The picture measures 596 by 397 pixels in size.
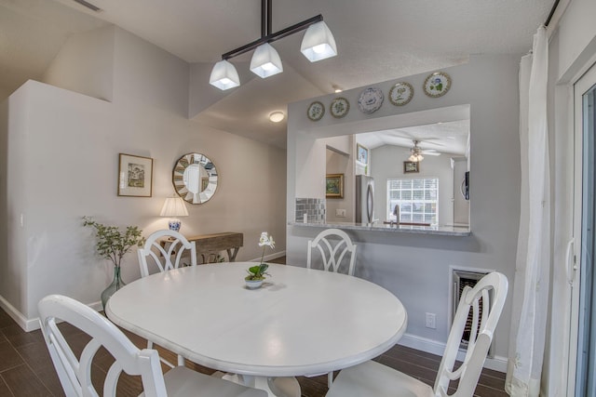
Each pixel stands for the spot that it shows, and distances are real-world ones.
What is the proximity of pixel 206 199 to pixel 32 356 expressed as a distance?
2477mm

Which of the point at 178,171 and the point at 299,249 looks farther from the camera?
the point at 178,171

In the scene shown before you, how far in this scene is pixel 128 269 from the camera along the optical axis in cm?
329

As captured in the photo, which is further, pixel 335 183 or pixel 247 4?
pixel 335 183

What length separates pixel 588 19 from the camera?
118 centimetres

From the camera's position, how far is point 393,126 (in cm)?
279

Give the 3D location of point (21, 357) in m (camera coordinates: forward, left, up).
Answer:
(2.09, 2.10, -1.21)

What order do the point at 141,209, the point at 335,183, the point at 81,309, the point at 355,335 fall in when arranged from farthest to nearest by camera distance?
the point at 335,183
the point at 141,209
the point at 355,335
the point at 81,309

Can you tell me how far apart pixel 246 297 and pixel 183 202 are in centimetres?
260

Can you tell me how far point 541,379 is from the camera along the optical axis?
1.68 meters

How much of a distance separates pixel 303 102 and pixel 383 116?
3.13 feet

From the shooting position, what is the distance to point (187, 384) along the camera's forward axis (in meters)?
1.15

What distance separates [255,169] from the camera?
520 centimetres

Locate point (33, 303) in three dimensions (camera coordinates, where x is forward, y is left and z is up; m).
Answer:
(2.57, 2.47, -0.98)

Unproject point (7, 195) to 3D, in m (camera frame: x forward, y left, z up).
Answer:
(2.99, 3.16, 0.03)

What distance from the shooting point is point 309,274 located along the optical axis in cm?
186

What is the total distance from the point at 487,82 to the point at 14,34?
5102mm

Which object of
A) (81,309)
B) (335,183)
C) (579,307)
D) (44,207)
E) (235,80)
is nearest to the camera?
(81,309)

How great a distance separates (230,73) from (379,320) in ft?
5.80

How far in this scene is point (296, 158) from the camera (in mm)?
3123

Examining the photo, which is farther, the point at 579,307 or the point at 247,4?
the point at 247,4

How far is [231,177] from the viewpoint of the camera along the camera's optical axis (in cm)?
467

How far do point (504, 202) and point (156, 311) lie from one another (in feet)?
7.62
